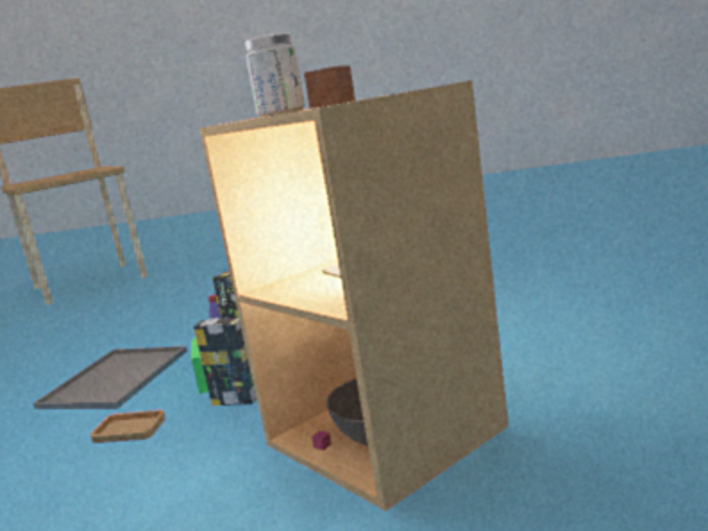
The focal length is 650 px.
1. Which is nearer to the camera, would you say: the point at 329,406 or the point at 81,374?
The point at 329,406
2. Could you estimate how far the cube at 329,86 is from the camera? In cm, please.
Approx. 96.4 centimetres
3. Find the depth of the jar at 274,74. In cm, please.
Approx. 87.6 centimetres
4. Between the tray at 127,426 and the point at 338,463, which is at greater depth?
The tray at 127,426
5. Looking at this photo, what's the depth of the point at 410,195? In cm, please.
Approx. 88.8 centimetres
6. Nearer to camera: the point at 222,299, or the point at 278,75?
The point at 278,75
